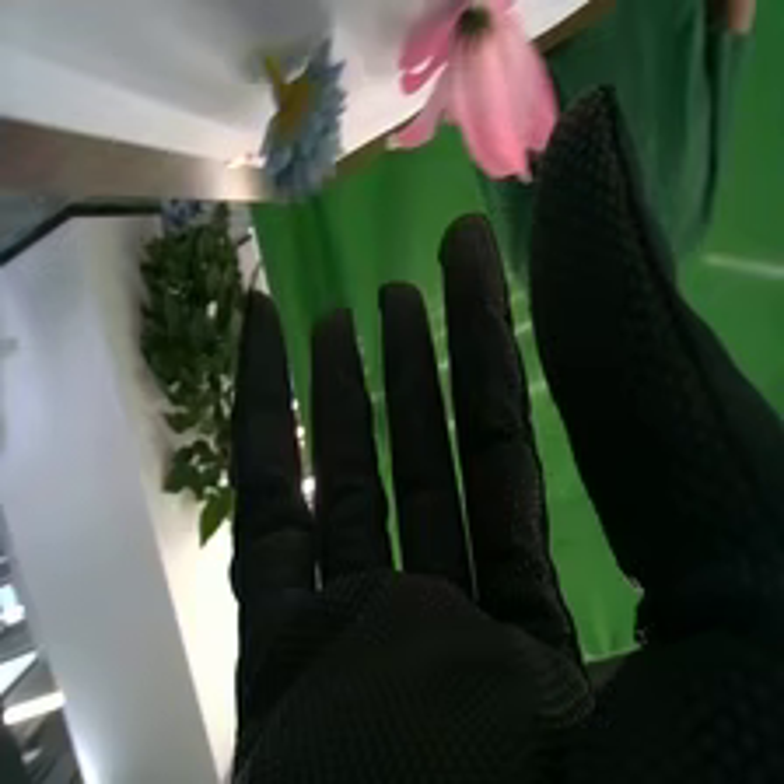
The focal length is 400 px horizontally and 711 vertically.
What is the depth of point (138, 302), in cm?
233.9
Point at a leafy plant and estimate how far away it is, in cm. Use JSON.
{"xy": [190, 313], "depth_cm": 247.7}
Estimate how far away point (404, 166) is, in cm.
116.8
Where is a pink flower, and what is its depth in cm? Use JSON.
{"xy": [495, 85], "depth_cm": 16.1}
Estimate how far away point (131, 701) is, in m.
2.357
